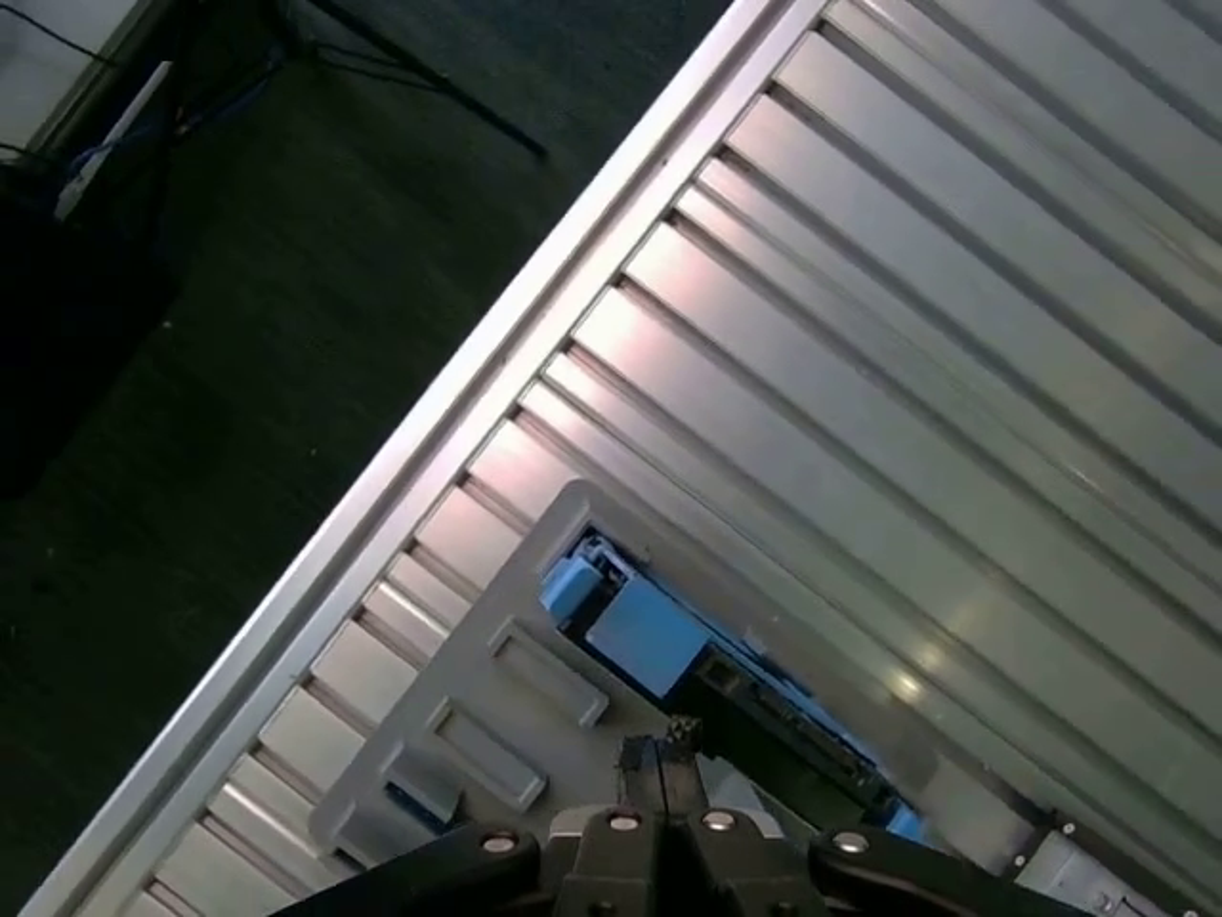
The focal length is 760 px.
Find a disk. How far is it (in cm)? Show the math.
Location: (650, 635)
Edge pixels: (610, 605), (689, 668)
Size in pixels = sqrt((689 - 610)**2 + (668 - 605)**2) = 101 px
Physical size ~ 2.6 cm
Distance = focal length * physical size / size in pixels = 760 * 2.6 / 101 = 19.6 cm
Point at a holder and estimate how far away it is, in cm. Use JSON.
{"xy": [478, 707], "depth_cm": 34.4}
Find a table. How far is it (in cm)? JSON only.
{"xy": [917, 289], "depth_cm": 35.9}
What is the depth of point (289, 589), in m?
0.351
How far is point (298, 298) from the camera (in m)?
1.158
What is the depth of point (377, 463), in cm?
35.4
